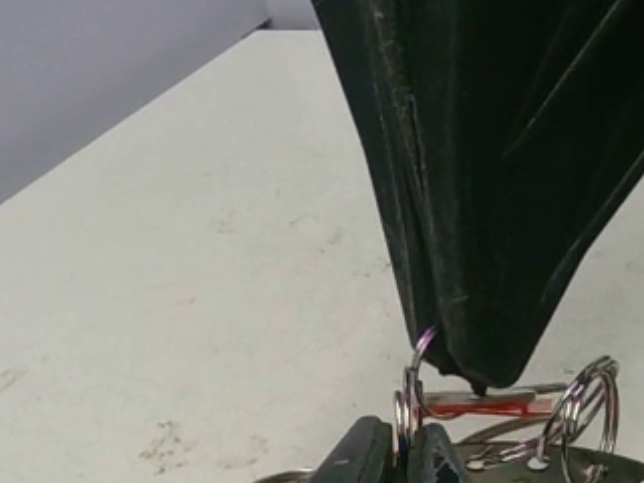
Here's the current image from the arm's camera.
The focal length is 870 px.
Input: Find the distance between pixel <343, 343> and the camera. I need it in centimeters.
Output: 47.5 cm
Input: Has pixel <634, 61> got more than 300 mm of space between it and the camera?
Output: no
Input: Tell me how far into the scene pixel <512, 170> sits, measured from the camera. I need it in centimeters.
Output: 13.5 cm
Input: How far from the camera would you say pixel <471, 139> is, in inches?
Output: 5.1 in
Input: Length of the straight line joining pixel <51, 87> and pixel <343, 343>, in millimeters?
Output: 480 mm
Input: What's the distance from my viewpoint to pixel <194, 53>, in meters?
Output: 0.961 m
